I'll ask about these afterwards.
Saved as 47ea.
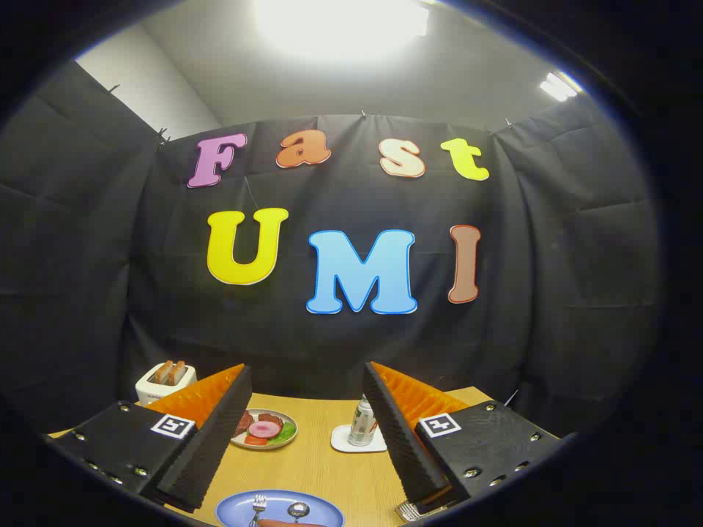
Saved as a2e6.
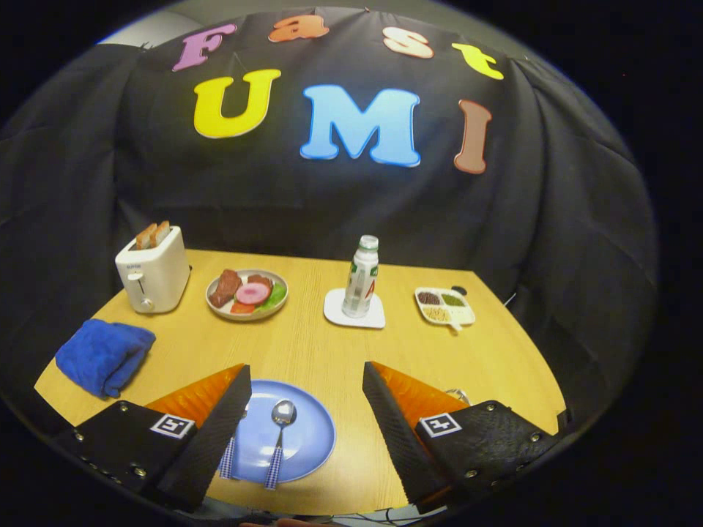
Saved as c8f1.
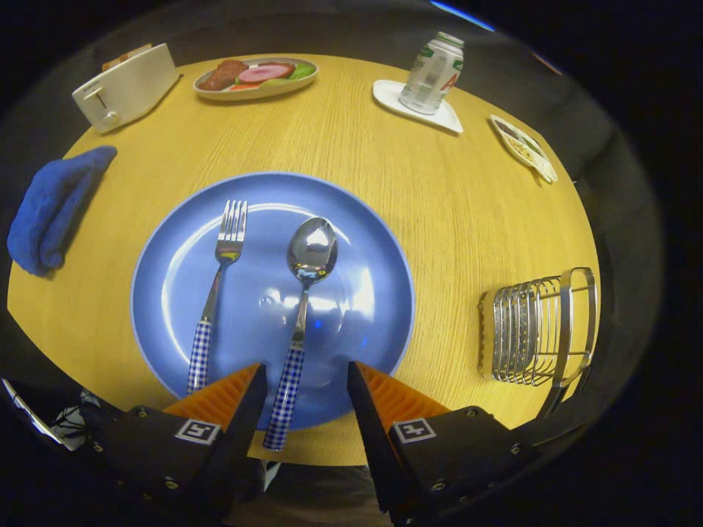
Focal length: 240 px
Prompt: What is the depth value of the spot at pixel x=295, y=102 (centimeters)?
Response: The distance from the camera to the spot at pixel x=295, y=102 is 24.7 cm.

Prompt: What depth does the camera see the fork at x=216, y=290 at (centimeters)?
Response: The distance between the lens and the fork at x=216, y=290 is 15.1 cm.

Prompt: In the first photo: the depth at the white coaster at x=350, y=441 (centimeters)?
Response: The distance from the camera to the white coaster at x=350, y=441 comes out to 42.3 cm.

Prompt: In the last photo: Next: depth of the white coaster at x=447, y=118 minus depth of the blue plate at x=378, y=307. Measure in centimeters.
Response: The white coaster at x=447, y=118 sits deeper in the scene than the blue plate at x=378, y=307, by 11.2 cm.

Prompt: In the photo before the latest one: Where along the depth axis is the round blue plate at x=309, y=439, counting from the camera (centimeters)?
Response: The distance from the camera to the round blue plate at x=309, y=439 comes out to 23.7 cm.

